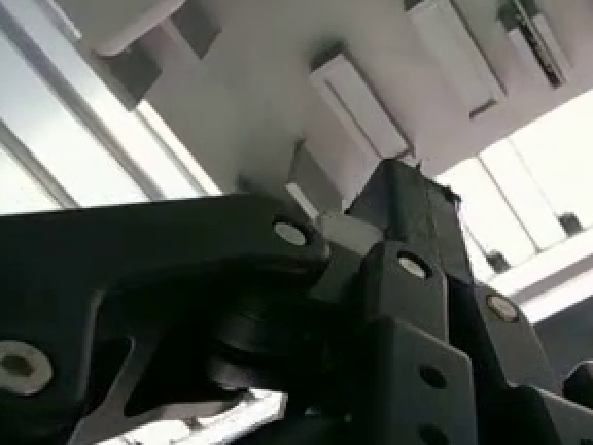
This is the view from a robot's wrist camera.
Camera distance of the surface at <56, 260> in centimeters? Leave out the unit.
9.1
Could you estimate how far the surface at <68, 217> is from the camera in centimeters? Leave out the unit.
9.9
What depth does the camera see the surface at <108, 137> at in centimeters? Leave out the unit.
38.9
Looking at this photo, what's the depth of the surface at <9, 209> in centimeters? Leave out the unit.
41.5
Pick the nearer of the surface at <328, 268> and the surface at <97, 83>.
surface at <328, 268>
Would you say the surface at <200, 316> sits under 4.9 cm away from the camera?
No
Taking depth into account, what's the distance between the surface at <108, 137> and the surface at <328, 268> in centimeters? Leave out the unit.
28.5
